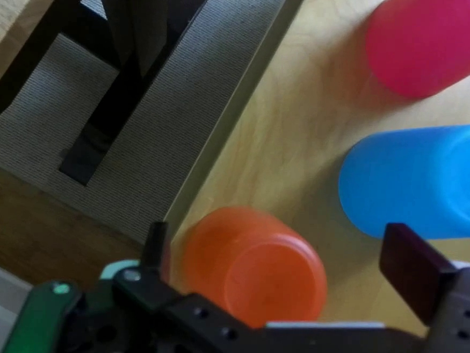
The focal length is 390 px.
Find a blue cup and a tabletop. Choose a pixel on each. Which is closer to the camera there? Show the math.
Blue cup: pixel (433, 181), depth ≈ 19.3 cm
Tabletop: pixel (283, 155), depth ≈ 27.0 cm
Comparison: 19.3 < 27.0
Closer: blue cup
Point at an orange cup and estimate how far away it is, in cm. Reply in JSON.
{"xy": [274, 280], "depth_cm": 18.1}
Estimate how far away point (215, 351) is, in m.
0.079
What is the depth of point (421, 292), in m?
0.132
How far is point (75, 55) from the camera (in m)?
1.010
